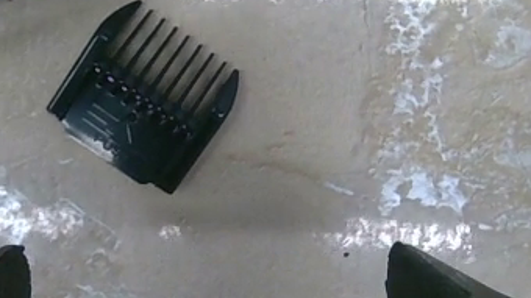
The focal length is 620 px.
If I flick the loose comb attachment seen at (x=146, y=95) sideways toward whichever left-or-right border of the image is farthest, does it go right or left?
right
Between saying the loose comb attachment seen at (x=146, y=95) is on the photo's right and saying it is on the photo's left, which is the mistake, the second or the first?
the first
